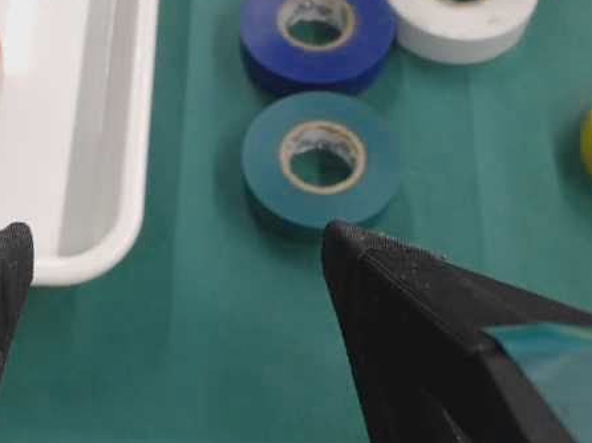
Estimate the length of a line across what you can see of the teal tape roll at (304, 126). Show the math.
Actual span ~ 7.0 cm
Opposite edges: (246, 182), (394, 139)
Apparent span = sqrt((394 - 246)**2 + (182 - 139)**2) = 154 px
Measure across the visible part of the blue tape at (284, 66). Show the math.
Actual span ~ 7.5 cm
Opposite edges: (240, 30), (396, 27)
Apparent span = sqrt((396 - 240)**2 + (30 - 27)**2) = 156 px
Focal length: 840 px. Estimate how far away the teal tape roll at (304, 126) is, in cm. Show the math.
Distance from the camera = focal length * actual span / apparent span = 840 * 7.0 / 154 = 38.2 cm
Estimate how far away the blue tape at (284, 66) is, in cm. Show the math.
Distance from the camera = focal length * actual span / apparent span = 840 * 7.5 / 156 = 40.4 cm
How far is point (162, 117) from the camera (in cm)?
41.4
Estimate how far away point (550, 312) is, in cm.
11.1
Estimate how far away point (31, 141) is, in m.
0.410
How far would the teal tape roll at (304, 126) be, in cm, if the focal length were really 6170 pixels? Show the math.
Distance from the camera = focal length * actual span / apparent span = 6170 * 7.0 / 154 = 280.5 cm
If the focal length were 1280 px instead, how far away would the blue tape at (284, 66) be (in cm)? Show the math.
Distance from the camera = focal length * actual span / apparent span = 1280 * 7.5 / 156 = 61.5 cm
